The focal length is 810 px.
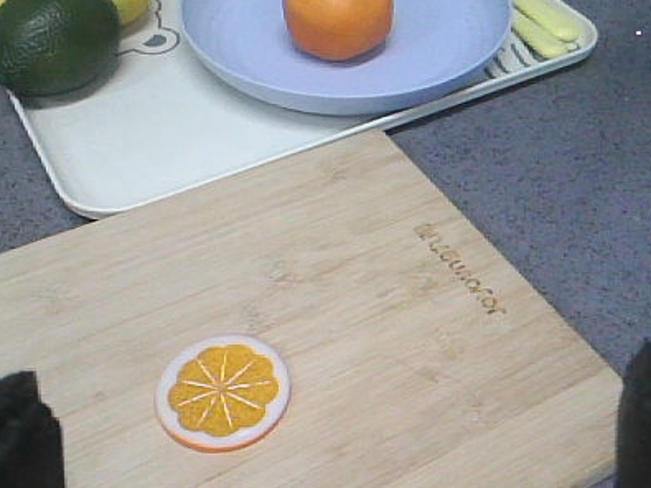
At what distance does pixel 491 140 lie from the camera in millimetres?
493

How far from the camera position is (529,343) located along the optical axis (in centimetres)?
36.5

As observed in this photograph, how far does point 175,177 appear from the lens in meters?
0.472

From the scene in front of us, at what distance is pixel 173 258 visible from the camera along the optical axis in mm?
410

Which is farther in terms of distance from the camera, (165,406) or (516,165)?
(516,165)

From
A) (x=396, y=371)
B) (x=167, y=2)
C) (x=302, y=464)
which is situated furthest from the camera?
(x=167, y=2)

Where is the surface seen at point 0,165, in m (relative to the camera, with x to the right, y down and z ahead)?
(-0.189, -0.046, 0.486)

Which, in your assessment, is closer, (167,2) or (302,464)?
(302,464)

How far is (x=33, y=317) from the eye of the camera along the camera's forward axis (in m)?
0.384

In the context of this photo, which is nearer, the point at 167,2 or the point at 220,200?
the point at 220,200

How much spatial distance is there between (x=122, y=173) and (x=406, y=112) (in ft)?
0.566

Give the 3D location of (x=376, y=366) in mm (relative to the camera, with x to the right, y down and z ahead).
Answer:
(23, 55, 360)

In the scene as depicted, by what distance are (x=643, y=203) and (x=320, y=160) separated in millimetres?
183

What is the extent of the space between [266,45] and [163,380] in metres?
0.295

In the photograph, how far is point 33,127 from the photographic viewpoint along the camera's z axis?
1.659 feet

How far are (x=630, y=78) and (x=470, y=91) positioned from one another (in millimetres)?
114

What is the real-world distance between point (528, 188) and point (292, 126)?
15.0 centimetres

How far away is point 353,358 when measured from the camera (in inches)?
14.32

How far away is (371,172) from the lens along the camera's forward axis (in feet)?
1.481

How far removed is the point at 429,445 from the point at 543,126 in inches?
9.83

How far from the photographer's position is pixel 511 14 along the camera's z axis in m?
0.542

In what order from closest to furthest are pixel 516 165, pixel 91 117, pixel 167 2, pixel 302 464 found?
pixel 302 464 < pixel 516 165 < pixel 91 117 < pixel 167 2

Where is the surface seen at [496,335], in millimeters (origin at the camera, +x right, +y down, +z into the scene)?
(79, 42, 369)
